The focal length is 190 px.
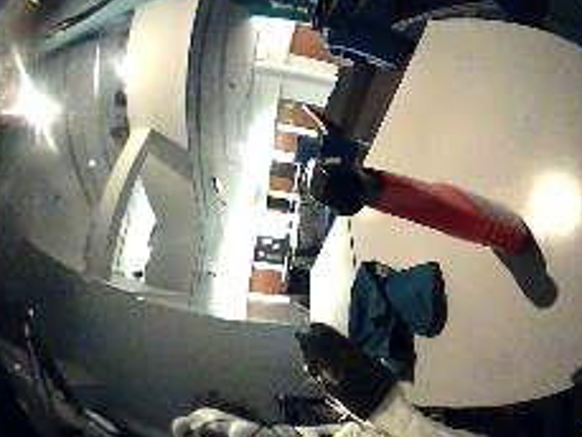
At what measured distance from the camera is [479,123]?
213mm

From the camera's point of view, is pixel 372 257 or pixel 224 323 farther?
pixel 224 323

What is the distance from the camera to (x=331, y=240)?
107.2 centimetres

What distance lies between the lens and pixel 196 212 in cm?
411.7

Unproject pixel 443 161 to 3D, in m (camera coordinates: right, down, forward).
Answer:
(0.303, -0.124, 0.308)

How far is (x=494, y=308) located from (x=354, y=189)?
273 millimetres

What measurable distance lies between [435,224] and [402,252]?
13.07 inches

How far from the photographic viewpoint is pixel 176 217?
423.8 cm

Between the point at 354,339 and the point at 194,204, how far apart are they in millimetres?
4274

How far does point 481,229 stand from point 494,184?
16.5cm

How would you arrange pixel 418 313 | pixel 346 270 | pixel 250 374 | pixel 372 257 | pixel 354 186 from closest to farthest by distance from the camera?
pixel 354 186 < pixel 418 313 < pixel 372 257 < pixel 346 270 < pixel 250 374

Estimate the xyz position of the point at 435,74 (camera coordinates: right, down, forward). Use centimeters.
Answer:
(34.2, -38.0, 32.9)

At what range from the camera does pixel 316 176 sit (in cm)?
13.1

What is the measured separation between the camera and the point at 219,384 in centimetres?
170.8

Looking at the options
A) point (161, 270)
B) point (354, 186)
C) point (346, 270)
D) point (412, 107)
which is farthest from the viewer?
point (161, 270)

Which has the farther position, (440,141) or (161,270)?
(161,270)

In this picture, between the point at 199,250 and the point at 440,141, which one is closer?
the point at 440,141

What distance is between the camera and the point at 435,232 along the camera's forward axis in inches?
12.17

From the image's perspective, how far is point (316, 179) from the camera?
0.130 m

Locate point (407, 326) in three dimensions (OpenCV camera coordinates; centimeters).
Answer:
(23.1, 22.2, 31.0)

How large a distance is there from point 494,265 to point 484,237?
12.9cm

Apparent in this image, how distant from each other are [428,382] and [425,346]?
0.239 ft

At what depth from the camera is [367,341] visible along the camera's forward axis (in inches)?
16.49
